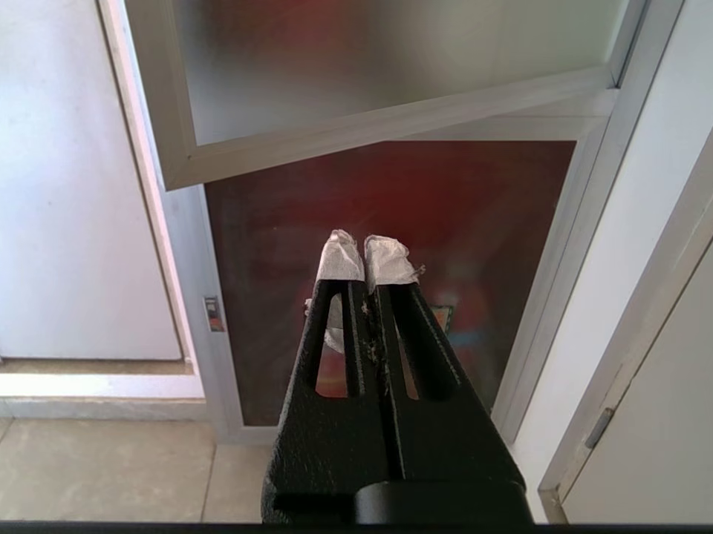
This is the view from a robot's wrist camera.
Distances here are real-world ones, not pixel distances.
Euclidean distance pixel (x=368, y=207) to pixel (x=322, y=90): 316 millimetres
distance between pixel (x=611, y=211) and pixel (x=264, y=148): 561 millimetres
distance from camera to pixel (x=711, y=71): 552 millimetres
